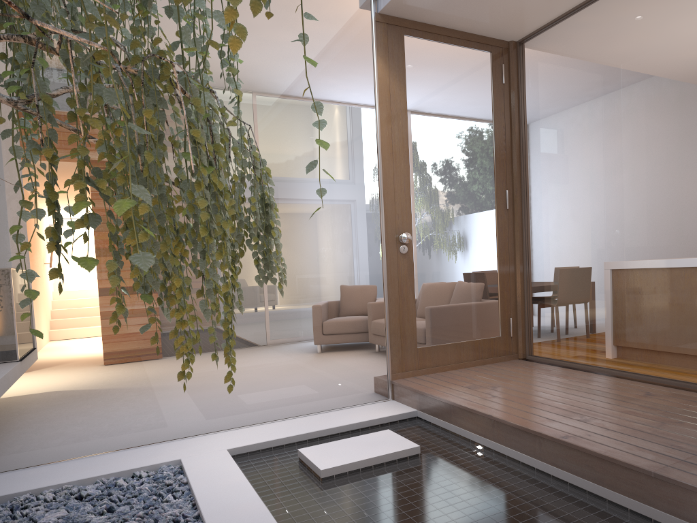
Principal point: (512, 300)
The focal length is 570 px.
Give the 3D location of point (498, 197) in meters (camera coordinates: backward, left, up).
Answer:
(-4.39, 0.10, 0.79)

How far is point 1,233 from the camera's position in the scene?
2770 millimetres

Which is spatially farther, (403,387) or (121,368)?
(403,387)

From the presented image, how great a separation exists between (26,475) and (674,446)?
3.03 metres

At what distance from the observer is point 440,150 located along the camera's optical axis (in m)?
4.10

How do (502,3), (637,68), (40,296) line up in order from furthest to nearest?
(502,3) → (637,68) → (40,296)

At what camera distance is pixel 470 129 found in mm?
4244

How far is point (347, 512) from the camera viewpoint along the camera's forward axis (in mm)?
2267

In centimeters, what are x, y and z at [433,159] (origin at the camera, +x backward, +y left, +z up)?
(-408, 56, 101)

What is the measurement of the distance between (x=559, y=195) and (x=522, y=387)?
144cm

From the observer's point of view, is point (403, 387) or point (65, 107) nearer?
point (65, 107)

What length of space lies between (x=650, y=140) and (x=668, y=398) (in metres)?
1.52

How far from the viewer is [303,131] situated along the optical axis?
356 cm

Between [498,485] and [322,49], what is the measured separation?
2.89 m

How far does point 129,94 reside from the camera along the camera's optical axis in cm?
107

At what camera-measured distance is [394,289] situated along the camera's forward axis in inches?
155

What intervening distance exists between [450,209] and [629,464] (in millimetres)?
2567

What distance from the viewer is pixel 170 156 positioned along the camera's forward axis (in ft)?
10.4

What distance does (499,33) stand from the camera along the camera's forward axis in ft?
13.9

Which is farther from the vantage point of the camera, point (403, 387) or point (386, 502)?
point (403, 387)

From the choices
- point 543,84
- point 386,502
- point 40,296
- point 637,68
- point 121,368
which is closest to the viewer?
point 386,502

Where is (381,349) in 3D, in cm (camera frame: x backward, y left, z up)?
(-390, 87, -33)

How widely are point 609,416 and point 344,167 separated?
2.33m
